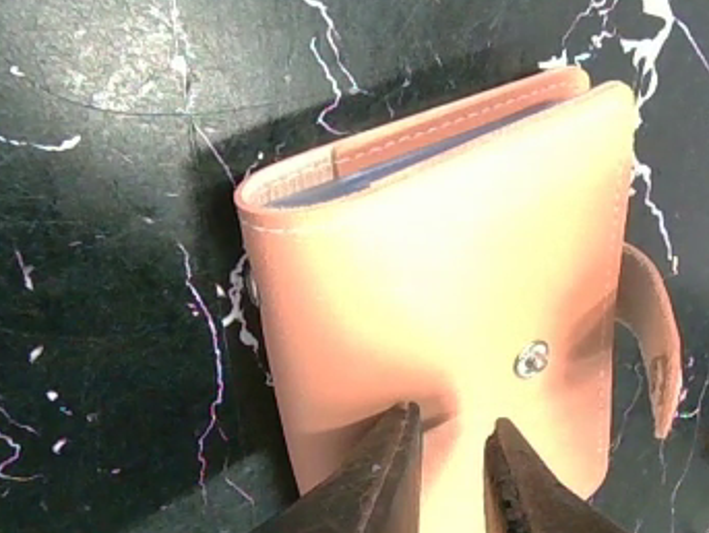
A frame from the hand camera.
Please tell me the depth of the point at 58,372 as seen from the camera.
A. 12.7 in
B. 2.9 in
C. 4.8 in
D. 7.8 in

C

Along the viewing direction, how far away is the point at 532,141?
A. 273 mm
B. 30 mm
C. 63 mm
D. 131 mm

D

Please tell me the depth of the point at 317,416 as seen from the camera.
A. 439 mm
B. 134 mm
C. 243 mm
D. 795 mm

B

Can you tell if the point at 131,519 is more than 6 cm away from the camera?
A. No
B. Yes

B

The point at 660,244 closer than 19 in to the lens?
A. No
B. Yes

B

